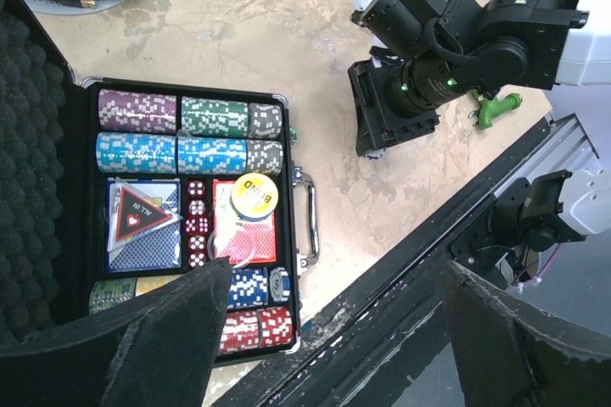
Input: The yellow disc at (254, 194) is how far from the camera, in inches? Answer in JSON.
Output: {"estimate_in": 15.6}
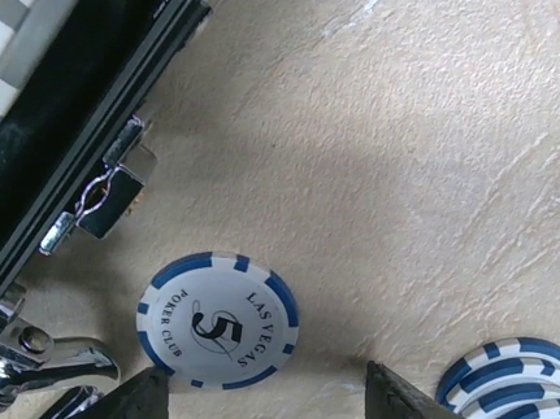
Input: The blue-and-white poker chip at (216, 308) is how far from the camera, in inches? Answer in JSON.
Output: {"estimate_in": 5.5}
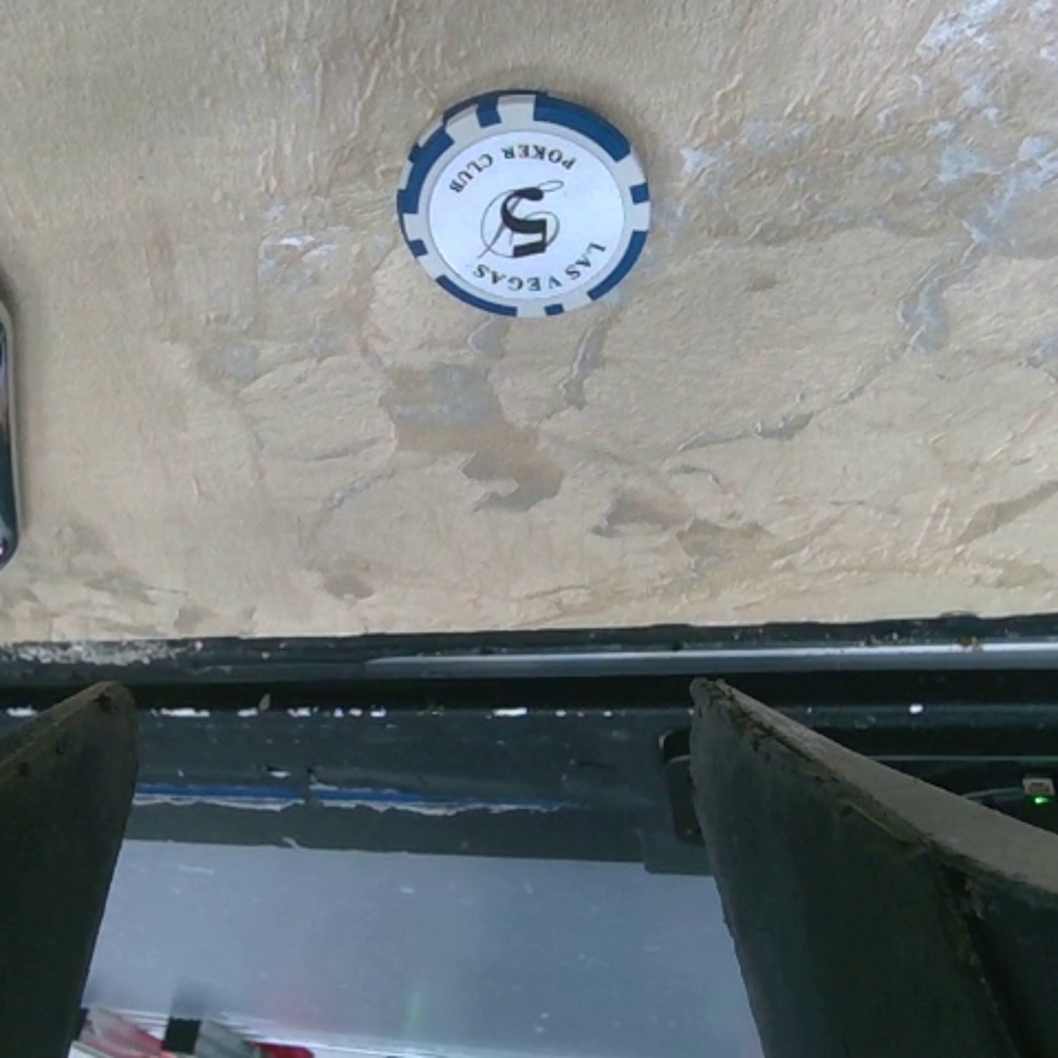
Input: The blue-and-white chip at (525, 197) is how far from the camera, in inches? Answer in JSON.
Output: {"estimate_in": 6.0}
